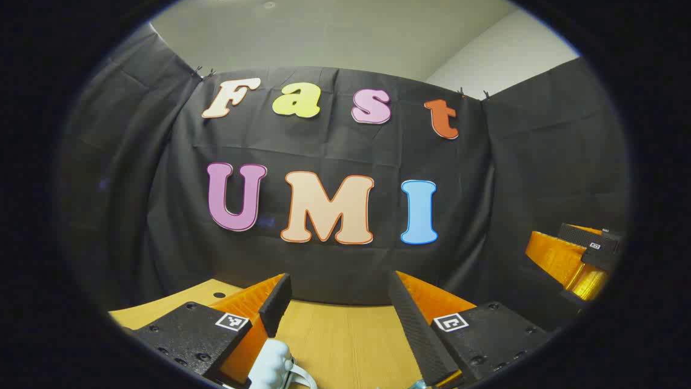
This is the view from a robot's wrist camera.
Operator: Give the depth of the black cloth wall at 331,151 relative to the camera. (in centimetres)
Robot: ~70.3 cm
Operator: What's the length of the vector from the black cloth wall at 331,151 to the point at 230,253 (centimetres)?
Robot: ~63.0 cm
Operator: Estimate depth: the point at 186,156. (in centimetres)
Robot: ~67.3 cm
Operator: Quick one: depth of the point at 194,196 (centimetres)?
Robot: ~66.9 cm
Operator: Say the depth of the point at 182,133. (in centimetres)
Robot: ~66.9 cm
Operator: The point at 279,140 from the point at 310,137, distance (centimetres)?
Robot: ~12.0 cm
